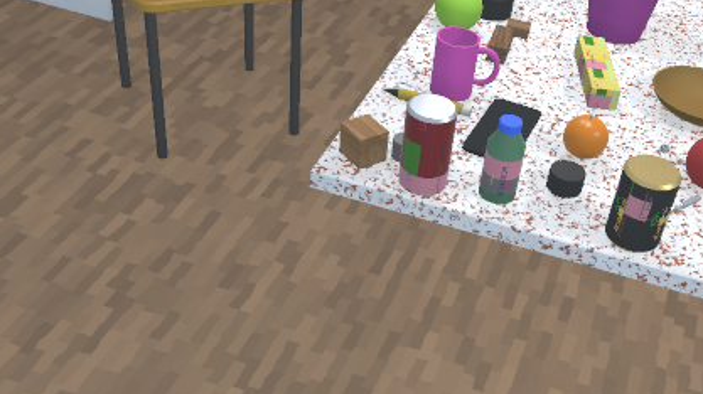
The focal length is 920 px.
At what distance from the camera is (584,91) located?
1477mm

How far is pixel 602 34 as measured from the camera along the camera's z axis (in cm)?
162.5

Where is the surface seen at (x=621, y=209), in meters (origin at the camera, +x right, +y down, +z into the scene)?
(0.342, 0.015, 1.141)

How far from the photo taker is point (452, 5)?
61.66 inches

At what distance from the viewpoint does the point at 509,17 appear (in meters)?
1.67

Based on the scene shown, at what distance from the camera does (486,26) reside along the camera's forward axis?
164.0cm

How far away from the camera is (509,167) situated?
46.91 inches

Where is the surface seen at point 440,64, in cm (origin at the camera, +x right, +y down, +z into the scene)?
(13.6, -19.9, 140.2)

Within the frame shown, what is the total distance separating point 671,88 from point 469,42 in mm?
358

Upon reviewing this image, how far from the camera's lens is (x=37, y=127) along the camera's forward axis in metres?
2.70

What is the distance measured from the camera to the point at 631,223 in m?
1.14

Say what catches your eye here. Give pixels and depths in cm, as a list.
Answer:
- cap (565,179): 123.3 cm
- can (427,143): 117.6 cm
